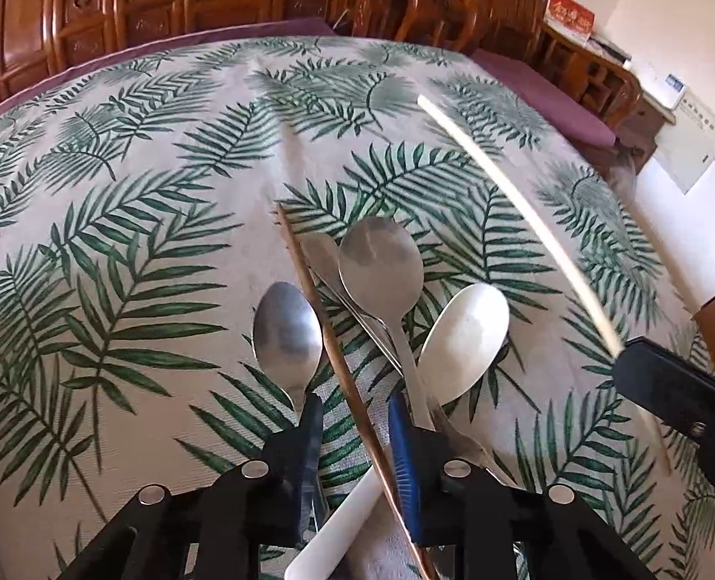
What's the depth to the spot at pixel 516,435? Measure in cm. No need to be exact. 14 cm, roughly.
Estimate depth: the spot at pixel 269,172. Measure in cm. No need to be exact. That's 21 cm.
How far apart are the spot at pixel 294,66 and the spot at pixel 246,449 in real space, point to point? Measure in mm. ~367 mm
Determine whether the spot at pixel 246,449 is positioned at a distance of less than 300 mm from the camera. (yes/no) Yes.
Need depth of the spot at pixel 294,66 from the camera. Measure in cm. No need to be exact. 32 cm from the camera.
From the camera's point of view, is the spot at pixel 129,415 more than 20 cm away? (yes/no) No.
